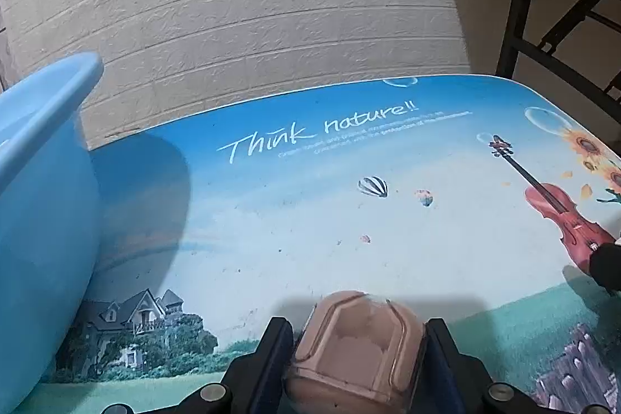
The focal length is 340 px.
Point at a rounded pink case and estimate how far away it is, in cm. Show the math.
Position in the image: (356, 366)
Endpoints: (296, 347), (415, 381)
Apparent size = sqrt((415 - 296)**2 + (381 - 347)**2) = 124 px
Actual size ~ 3.8 cm
Distance = focal length * actual size / apparent size = 340 * 3.8 / 124 = 10.4 cm
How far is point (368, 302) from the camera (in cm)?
11.1
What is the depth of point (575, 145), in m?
0.238
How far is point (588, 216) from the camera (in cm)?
18.0
